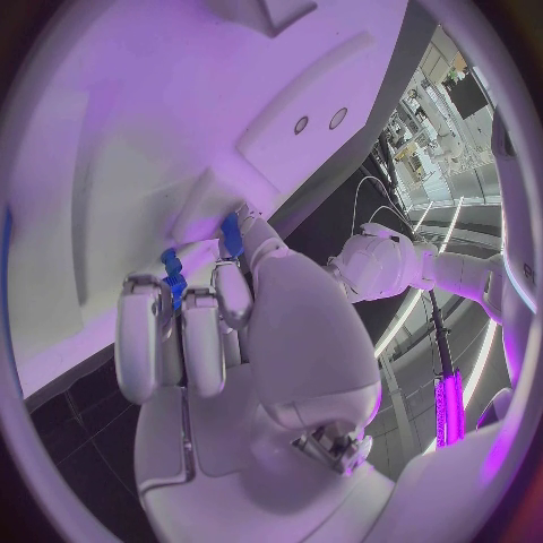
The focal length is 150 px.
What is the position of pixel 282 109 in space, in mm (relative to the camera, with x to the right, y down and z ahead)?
(8, -72, 67)

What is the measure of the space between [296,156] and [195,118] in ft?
0.328

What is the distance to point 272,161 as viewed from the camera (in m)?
0.104

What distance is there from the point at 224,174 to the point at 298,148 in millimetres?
67

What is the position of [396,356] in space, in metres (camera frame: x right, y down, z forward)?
(2.615, 1.394, 2.236)

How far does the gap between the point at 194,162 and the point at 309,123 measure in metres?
0.084

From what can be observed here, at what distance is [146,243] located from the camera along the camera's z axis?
80 millimetres

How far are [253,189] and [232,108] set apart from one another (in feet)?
0.237

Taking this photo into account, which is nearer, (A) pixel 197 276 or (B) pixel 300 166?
(B) pixel 300 166

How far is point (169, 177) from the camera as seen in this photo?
0.061 meters

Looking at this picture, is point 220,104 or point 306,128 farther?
point 306,128

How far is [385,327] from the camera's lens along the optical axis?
105.5cm

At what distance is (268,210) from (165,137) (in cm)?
15.9

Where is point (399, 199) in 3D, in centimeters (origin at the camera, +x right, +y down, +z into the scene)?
(57.9, -25.0, 48.8)

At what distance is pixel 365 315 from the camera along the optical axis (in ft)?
3.444

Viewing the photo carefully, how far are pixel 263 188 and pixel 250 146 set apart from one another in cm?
6.1

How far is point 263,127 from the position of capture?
72 mm

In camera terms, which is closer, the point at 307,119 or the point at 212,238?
the point at 307,119

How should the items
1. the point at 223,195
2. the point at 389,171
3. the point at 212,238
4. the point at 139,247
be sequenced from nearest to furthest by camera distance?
the point at 139,247 → the point at 223,195 → the point at 212,238 → the point at 389,171

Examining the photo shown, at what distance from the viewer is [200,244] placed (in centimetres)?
14.4

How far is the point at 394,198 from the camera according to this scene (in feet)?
1.639

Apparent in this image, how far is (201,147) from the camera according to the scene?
0.205ft

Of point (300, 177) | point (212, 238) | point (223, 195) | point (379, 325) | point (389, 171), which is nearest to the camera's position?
point (223, 195)
